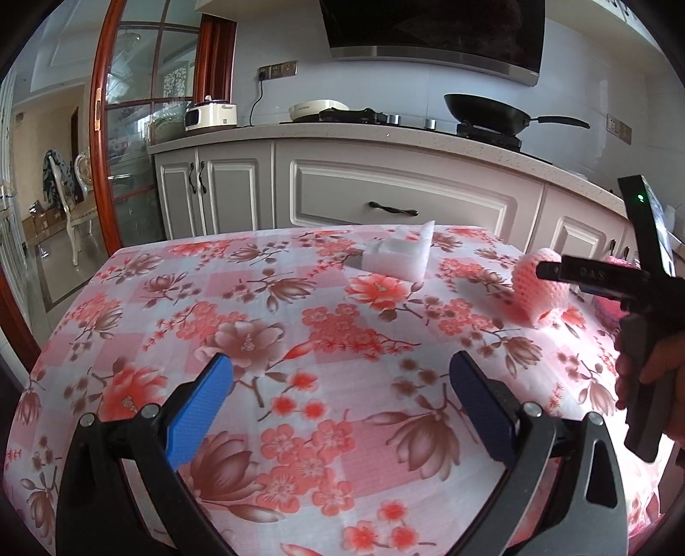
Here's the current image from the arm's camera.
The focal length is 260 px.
<question>Checking: how far is the surface at 514,361 from my camera right now? Spell it out.</question>
<answer>twenty-one centimetres</answer>
<question>Quick one: depth of the surface at 240,110? Spell it out.</question>
<answer>one hundred twenty-four centimetres</answer>
<question>Estimate depth: the surface at 352,181. Spell it out.</question>
<answer>sixty-six centimetres</answer>
<question>How far off is the surface at 482,80 from whoever took this picture? Spell it out.</question>
<answer>seventy-five centimetres</answer>
<question>What's the depth to the surface at 172,117? Spell it out.</question>
<answer>one hundred eight centimetres</answer>
<question>depth from camera for the surface at 367,231
Spell it out.</question>
<answer>forty-six centimetres</answer>
<question>How far does the surface at 336,343 lie from the point of view of this shot? Spell it out.</question>
<answer>twenty-three centimetres</answer>
<question>How far apart are the surface at 172,117 and the surface at 240,110 in real space, point to point? Spell it out.</question>
<answer>forty-two centimetres</answer>
